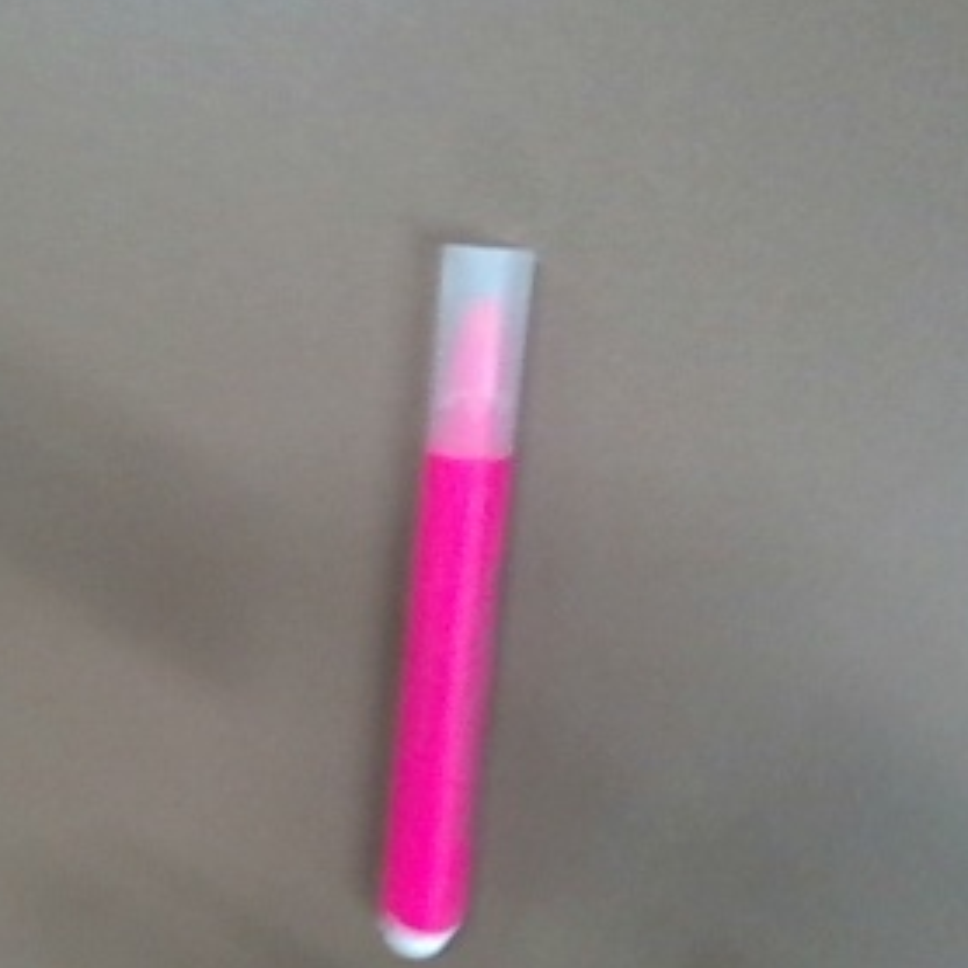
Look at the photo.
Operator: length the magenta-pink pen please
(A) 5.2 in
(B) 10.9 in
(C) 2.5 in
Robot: A
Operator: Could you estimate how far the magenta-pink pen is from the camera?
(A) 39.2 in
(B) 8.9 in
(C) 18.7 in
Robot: B
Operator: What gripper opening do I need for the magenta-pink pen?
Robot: 0.6 in
